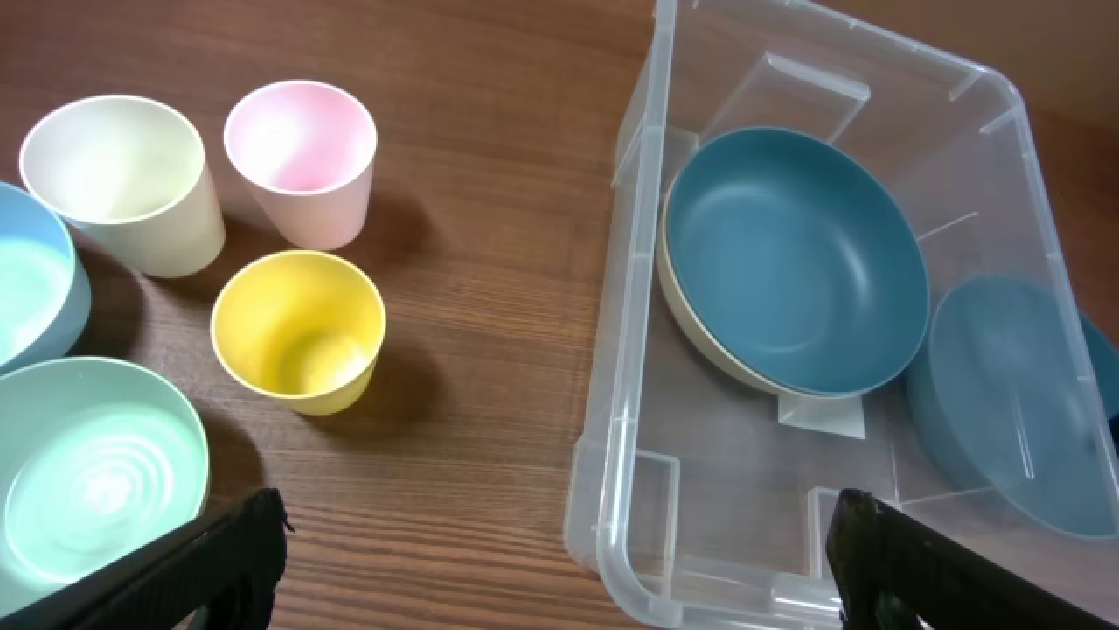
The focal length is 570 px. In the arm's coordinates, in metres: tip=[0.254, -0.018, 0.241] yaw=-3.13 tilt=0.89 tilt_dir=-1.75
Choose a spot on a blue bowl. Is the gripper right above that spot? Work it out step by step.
Blue bowl: pixel (44, 280)
Spot straight below the gripper: (450, 549)
Error right in the picture ≈ -0.239 m
Error up in the picture ≈ 0.135 m
Picture right, in the arm's axes = (cos(yaw), sin(yaw)) = (cos(-3.13), sin(-3.13)) = (-1.000, -0.012)
Picture up, in the arm's axes = (-sin(yaw), cos(yaw)) = (0.012, -1.000)
Move = error right · picture right + error up · picture up = -0.239 · (-1.000, -0.012) + 0.135 · (0.012, -1.000) = (0.241, -0.132) m
Goal = tip + move = (0.254, -0.018) + (0.241, -0.132) = (0.495, -0.150) m
Distance to move = √(0.241² + (-0.132)²) = 0.275 m
Lined up (within 0.02 m)? 0.275 ≥ 0.02, so no
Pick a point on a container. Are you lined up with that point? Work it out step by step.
Container: pixel (708, 482)
Spot straight below the gripper: (450, 549)
Error right in the picture ≈ 0.166 m
Error up in the picture ≈ 0.044 m
Picture right, in the arm's axes = (cos(yaw), sin(yaw)) = (cos(-3.13), sin(-3.13)) = (-1.000, -0.012)
Picture up, in the arm's axes = (-sin(yaw), cos(yaw)) = (0.012, -1.000)
Move = error right · picture right + error up · picture up = 0.166 · (-1.000, -0.012) + 0.044 · (0.012, -1.000) = (-0.165, -0.046) m
Goal = tip + move = (0.254, -0.018) + (-0.165, -0.046) = (0.089, -0.064) m
Distance to move = √((-0.165)² + (-0.046)²) = 0.171 m
Lined up (within 0.02 m)? 0.171 ≥ 0.02, so no
